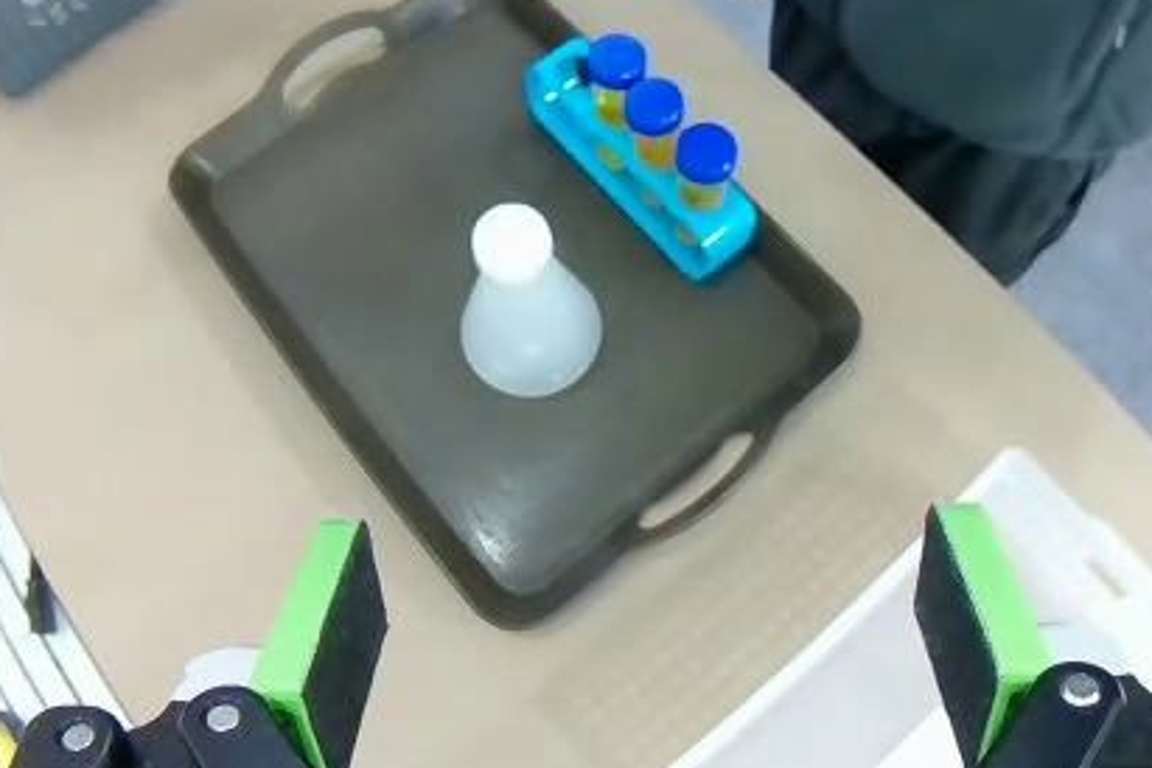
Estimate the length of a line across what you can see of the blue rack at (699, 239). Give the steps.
Physical size: about 17.7 cm
Edge pixels: (540, 58), (735, 253)
Size in the image = sqrt((735 - 540)^2 + (253 - 58)^2) = 276 px
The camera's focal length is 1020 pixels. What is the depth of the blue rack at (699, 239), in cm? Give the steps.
Distance = focal length * physical size / size in the image = 1020 * 17.7 / 276 = 65.4 cm
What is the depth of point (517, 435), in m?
0.59
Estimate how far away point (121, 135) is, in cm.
68.3
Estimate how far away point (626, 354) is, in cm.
61.6
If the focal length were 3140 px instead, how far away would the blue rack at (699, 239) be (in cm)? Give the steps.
Distance = focal length * physical size / size in the image = 3140 * 17.7 / 276 = 201.4 cm
